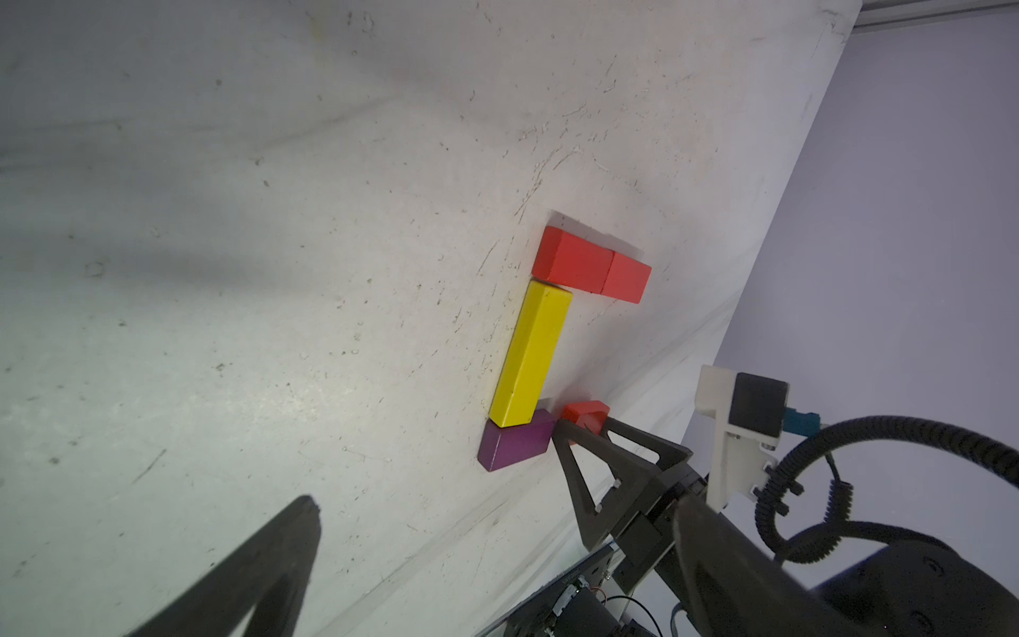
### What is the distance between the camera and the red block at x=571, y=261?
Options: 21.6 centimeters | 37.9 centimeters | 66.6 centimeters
21.6 centimeters

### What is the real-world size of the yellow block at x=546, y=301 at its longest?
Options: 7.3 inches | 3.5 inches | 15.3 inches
3.5 inches

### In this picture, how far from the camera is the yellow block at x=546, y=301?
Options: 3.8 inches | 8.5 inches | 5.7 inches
8.5 inches

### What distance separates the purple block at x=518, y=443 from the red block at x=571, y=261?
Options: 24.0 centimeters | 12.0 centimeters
12.0 centimeters

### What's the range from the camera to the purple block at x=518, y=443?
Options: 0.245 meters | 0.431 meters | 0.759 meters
0.245 meters

